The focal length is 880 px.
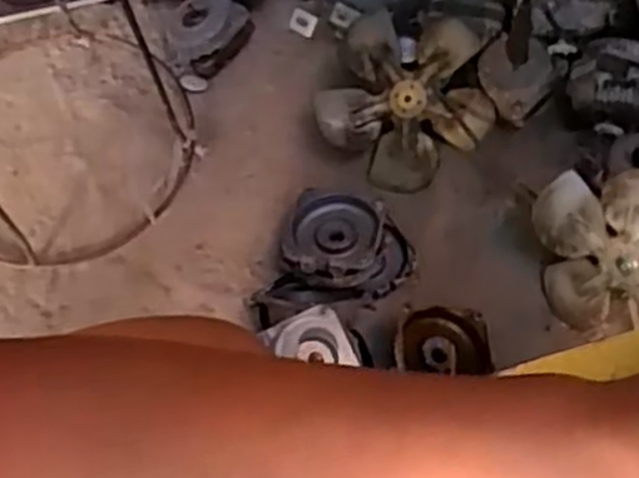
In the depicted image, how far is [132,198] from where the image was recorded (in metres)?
0.93

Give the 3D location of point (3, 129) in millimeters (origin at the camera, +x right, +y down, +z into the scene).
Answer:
(-335, -117, 957)

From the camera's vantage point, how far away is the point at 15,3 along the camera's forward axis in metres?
1.03

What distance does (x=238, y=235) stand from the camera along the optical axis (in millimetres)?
892

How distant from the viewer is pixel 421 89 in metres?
0.88

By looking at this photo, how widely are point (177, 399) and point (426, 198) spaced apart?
0.67 metres

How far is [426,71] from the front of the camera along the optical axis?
0.88 metres

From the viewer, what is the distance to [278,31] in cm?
100.9

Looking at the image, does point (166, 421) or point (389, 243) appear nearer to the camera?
point (166, 421)

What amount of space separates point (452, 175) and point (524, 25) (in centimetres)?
21.0

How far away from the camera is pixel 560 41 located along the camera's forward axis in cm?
85.2

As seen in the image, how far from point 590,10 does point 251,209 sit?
1.274 feet

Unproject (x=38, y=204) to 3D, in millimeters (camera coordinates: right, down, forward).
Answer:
(-285, -36, 918)

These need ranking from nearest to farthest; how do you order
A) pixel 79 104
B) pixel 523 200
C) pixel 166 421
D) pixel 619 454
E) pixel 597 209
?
pixel 619 454 < pixel 166 421 < pixel 597 209 < pixel 523 200 < pixel 79 104

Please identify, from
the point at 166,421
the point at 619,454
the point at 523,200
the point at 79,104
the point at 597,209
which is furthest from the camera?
the point at 79,104

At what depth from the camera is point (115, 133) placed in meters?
0.94

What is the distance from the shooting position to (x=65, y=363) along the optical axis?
284 millimetres

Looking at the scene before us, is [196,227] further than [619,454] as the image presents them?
Yes

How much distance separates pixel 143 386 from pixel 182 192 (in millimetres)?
661

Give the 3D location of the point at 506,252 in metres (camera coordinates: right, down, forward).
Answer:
(0.187, 0.013, 0.874)

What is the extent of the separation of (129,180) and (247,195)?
0.13 m

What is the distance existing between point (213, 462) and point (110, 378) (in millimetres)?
43

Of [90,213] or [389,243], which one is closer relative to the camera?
[389,243]
